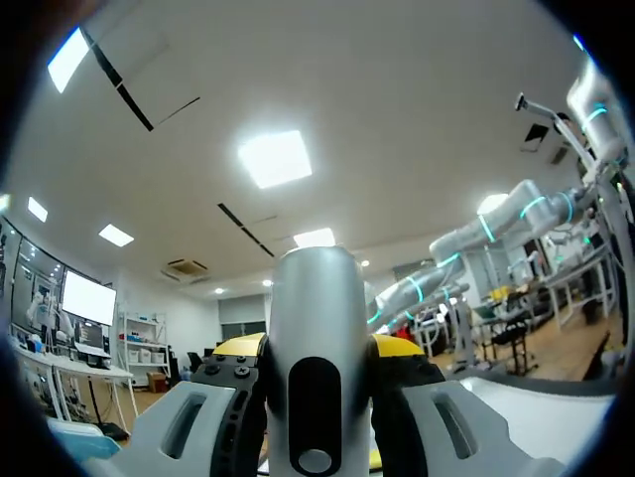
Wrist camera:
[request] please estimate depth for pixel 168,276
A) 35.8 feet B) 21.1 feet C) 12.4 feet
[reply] C)
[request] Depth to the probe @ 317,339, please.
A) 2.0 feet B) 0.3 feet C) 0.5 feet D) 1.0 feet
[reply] B)
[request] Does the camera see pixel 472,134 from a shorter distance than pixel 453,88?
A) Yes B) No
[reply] B)
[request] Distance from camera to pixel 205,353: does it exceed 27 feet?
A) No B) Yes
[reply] A)
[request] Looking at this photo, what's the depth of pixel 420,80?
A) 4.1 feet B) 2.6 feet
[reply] A)
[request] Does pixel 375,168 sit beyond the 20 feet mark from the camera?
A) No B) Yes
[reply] A)
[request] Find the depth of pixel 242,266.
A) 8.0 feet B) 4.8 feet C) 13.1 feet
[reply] C)
